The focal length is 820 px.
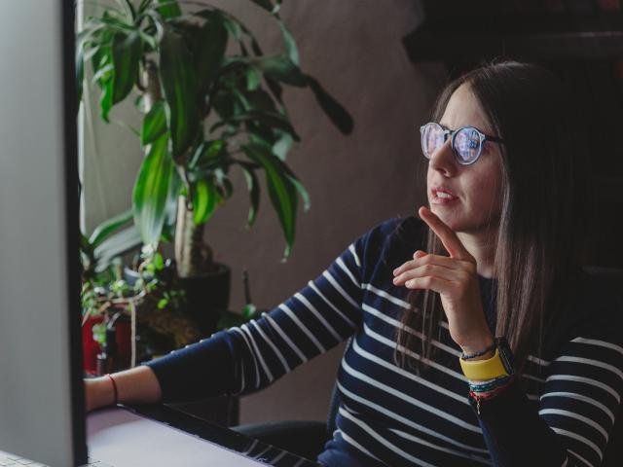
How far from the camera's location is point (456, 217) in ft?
4.10

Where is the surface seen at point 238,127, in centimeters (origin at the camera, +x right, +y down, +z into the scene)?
(-19, -28, 221)

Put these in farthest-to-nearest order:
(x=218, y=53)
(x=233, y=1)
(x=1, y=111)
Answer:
(x=233, y=1) > (x=218, y=53) > (x=1, y=111)

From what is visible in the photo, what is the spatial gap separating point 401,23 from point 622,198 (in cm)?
91

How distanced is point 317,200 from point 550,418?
1.68 meters

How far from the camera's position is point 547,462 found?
1018 millimetres

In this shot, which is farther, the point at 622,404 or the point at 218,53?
the point at 218,53

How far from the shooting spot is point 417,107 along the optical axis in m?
2.60

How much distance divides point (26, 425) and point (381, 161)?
6.83 ft

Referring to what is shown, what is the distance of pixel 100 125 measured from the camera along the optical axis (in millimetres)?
2324

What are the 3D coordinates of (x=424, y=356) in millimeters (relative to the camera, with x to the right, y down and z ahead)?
(179, 195, 1300)

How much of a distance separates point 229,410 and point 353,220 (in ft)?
3.04

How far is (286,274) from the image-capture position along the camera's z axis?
2736mm

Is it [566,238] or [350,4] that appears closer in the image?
[566,238]

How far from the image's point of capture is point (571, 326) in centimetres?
119

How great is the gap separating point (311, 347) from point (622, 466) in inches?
21.2

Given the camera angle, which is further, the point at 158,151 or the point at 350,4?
the point at 350,4

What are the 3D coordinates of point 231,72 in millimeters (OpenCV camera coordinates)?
(-203, -406, 2074)

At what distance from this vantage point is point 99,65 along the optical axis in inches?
77.3

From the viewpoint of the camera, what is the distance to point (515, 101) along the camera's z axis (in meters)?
1.25

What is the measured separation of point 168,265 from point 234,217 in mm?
599

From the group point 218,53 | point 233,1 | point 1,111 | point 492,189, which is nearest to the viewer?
point 1,111

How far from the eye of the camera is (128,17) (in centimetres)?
198
